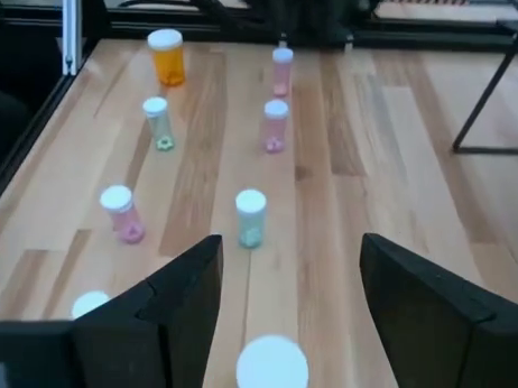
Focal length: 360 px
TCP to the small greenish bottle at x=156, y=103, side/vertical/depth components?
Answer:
left by 0.126 m, up by 0.001 m, forward by 0.312 m
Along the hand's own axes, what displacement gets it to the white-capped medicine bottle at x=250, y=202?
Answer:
left by 0.019 m, down by 0.068 m, forward by 0.195 m
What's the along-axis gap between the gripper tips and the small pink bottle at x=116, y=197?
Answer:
around 0.196 m
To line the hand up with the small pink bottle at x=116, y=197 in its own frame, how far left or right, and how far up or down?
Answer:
left by 0.136 m, down by 0.064 m
